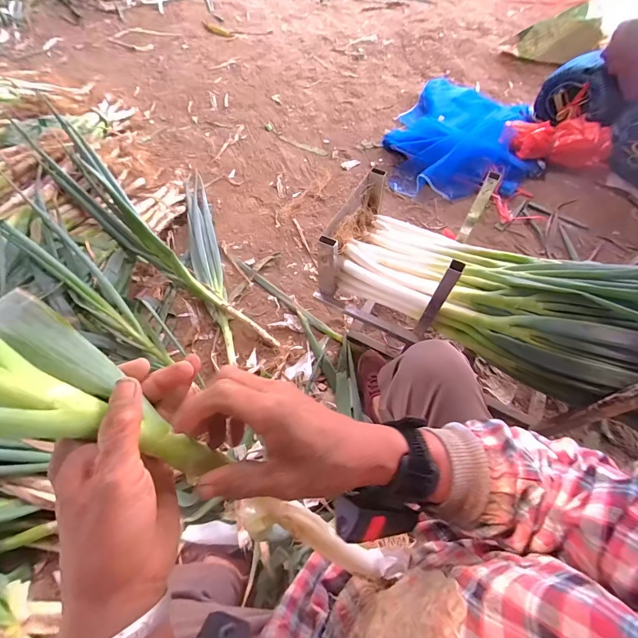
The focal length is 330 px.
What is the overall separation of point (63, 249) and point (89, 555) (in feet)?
3.150

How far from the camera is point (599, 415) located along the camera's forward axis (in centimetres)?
58.7

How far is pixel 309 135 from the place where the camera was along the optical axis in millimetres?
1344

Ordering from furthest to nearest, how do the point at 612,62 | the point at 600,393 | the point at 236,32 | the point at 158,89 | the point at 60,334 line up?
1. the point at 236,32
2. the point at 158,89
3. the point at 612,62
4. the point at 600,393
5. the point at 60,334

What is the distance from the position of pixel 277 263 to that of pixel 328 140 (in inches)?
25.50

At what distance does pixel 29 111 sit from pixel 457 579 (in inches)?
67.16

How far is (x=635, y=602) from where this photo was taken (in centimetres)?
20.2

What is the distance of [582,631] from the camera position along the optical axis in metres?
0.177

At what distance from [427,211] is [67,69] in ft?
6.145

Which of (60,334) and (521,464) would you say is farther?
(521,464)

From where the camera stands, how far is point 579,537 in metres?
0.237

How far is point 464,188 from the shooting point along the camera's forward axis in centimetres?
109.5

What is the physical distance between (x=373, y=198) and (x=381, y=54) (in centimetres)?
132.0

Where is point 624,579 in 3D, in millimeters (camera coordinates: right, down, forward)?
(189, 160, 207)

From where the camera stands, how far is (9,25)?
1.796 metres

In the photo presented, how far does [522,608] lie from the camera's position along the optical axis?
0.660 ft

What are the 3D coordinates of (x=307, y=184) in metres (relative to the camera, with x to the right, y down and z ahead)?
(-0.041, -0.515, 1.213)

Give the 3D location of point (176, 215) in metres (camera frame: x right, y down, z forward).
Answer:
(-0.483, -0.358, 1.111)

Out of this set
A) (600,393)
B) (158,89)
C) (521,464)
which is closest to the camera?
(521,464)

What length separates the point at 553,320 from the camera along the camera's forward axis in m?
0.574

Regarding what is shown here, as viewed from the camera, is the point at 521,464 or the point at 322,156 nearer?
the point at 521,464

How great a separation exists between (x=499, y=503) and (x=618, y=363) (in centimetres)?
44.9

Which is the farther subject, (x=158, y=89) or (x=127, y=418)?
(x=158, y=89)
